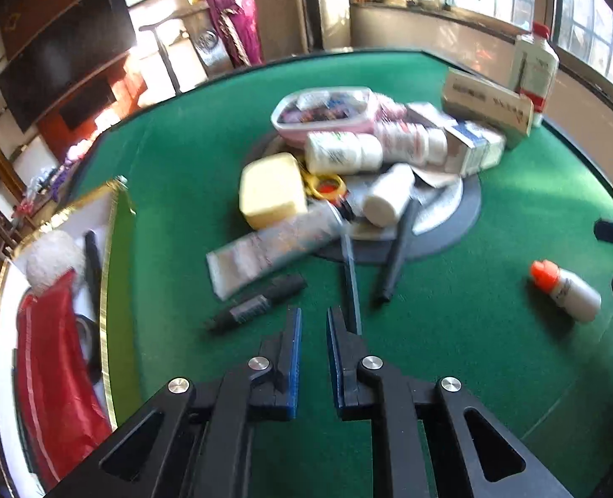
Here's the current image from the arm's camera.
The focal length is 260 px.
shallower of the spot at pixel (481, 122) and the spot at pixel (252, 115): spot at pixel (481, 122)
the spot at pixel (445, 197) camera depth (mm): 187
more distant: the spot at pixel (237, 258) or the spot at pixel (372, 168): spot at pixel (372, 168)
direct distance the spot at pixel (237, 258)–the spot at pixel (481, 122) (mm): 263
depth reading for the spot at pixel (148, 273) (mm): 180
measured depth of the spot at pixel (254, 302) (mm): 149
